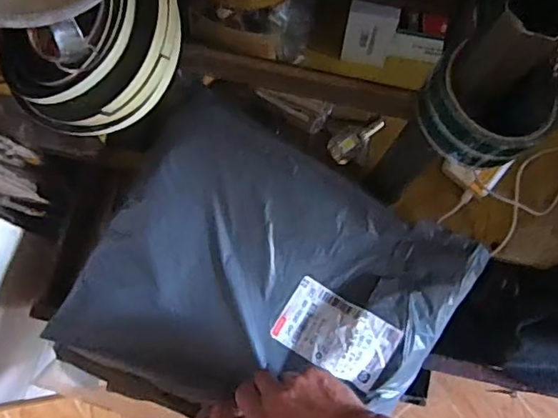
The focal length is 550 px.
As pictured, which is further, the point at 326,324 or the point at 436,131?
the point at 326,324

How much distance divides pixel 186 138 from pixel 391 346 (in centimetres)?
31.3

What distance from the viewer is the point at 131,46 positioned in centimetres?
40.0

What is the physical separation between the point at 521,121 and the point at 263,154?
0.972 ft

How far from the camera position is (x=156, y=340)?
61.5 centimetres

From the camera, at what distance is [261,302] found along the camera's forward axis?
1.986 feet

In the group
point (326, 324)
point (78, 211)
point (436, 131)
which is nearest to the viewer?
point (436, 131)

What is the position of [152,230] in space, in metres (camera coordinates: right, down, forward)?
(-0.136, 0.021, 0.600)

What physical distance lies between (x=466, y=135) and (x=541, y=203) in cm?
34.4

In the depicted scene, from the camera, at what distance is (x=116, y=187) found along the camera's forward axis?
731 mm

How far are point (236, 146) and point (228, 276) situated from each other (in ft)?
0.463

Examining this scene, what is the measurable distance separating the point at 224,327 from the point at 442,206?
287mm

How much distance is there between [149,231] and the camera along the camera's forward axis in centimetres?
60.0

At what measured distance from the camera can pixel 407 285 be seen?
596 millimetres

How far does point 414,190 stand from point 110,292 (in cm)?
36.0

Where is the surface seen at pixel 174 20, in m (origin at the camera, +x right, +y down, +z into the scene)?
(-0.078, -0.142, 0.404)

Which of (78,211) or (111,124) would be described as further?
(78,211)

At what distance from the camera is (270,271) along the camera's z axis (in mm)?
606

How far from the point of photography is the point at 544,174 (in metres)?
0.661

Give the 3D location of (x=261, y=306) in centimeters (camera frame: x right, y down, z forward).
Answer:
(-1.8, 10.4, 60.5)

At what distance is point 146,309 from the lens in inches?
23.93

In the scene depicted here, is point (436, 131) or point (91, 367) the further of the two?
point (91, 367)

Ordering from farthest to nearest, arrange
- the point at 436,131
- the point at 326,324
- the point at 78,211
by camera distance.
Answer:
the point at 78,211, the point at 326,324, the point at 436,131
